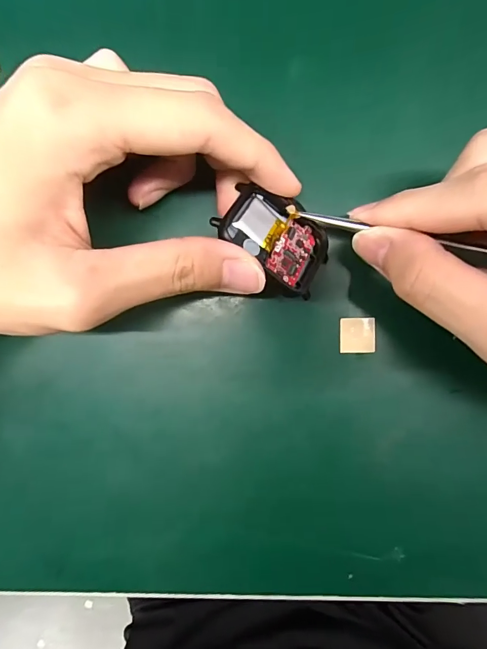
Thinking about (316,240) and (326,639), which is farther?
(326,639)

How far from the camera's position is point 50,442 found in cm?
18.6

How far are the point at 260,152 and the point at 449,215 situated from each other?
0.068 meters

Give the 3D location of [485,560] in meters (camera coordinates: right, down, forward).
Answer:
(0.109, 0.106, 0.179)

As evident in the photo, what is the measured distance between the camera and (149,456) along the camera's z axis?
18.7 cm

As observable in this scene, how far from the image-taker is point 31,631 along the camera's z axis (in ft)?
3.145

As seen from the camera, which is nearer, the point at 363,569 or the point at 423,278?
the point at 423,278

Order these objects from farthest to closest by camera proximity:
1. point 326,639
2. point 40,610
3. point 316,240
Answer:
point 40,610 → point 326,639 → point 316,240

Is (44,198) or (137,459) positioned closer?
(44,198)

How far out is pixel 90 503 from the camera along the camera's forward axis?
0.617 ft

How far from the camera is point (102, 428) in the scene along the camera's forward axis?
0.184m

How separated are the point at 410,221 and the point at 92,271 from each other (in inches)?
4.32

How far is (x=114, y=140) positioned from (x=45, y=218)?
3.2 centimetres

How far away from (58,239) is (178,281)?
0.133ft

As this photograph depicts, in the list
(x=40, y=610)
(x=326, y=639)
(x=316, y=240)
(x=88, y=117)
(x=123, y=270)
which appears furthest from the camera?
(x=40, y=610)

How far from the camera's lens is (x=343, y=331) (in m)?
0.177

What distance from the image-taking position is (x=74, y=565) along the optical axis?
18.6cm

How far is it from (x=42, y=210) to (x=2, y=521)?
15.3 cm

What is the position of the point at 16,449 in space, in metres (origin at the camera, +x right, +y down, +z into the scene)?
(-0.106, 0.059, 0.187)

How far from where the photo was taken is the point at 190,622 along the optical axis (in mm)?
343

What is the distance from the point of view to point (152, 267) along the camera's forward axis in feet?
0.446

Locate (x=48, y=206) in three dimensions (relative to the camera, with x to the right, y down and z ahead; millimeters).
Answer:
(-60, -37, 123)
